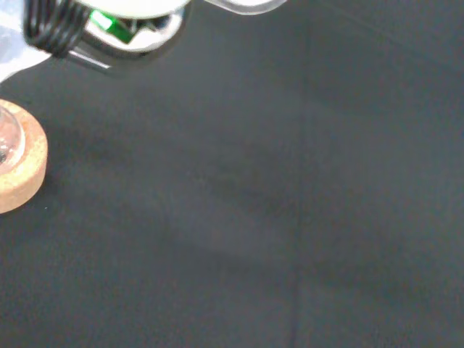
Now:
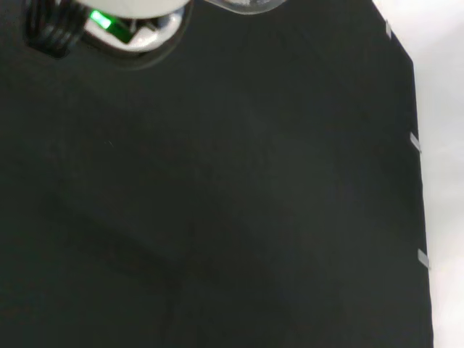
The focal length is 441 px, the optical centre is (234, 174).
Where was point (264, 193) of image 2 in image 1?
[366, 188]
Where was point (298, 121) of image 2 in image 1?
[385, 108]
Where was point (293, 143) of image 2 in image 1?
[386, 130]
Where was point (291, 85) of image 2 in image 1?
[367, 77]
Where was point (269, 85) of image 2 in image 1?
[343, 84]
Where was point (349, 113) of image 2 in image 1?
[446, 83]
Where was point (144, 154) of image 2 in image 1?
[233, 181]
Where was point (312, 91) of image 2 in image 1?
[393, 75]
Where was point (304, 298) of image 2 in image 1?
[446, 283]
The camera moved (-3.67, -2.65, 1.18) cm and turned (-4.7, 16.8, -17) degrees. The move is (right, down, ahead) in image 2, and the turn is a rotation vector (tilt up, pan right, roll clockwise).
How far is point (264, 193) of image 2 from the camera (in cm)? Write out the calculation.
In image 1: (366, 188)
Lens distortion: small
Without the rotation = (366, 188) rotated by (4.7, -16.8, 17) degrees = (230, 170)
Parallax in x = 230 - 264 = -34 px
Pixels from centre = 230 - 234 = -4 px
Depth = (focal length * move right - pixels from centre * move ahead) / parallax = (441 * (-3.67) - (-4) * 1.18) / (-34) = (-1618.47 - (-4.72)) / (-34) = -1613.75 / (-34) = 47.5 cm
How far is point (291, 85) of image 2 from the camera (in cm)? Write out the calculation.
In image 1: (367, 77)
Lens distortion: small
Without the rotation = (367, 77) rotated by (4.7, -16.8, 17) degrees = (263, 68)
Parallax in x = 263 - 291 = -28 px
Pixels from centre = 263 - 234 = 29 px
Depth = (focal length * move right - pixels from centre * move ahead) / parallax = (441 * (-3.67) - 29 * 1.18) / (-28) = (-1618.47 - 34.22) / (-28) = -1652.69 / (-28) = 59.0 cm
